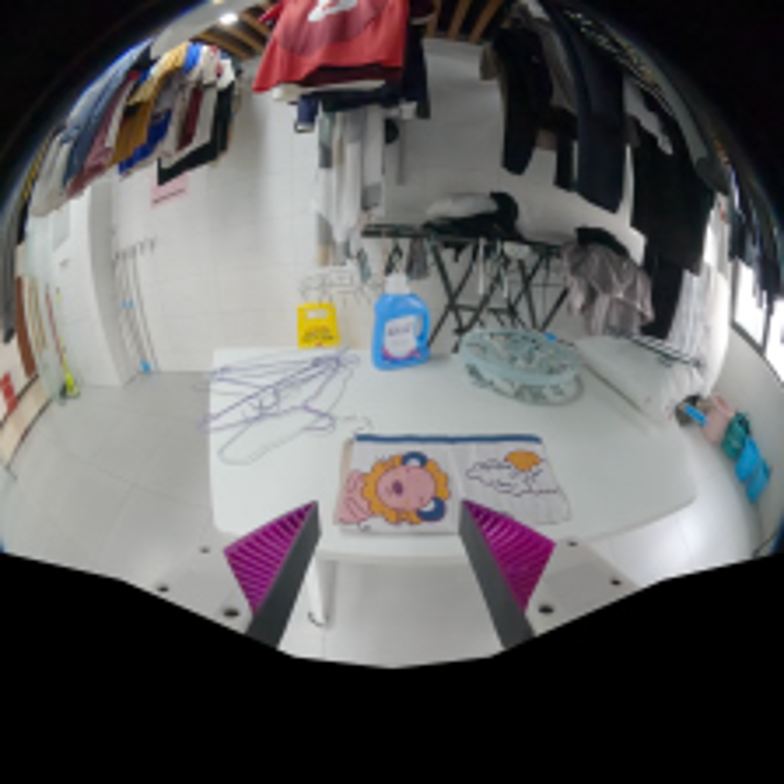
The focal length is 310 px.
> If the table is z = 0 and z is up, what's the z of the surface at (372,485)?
0.0 cm
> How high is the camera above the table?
35.3 cm
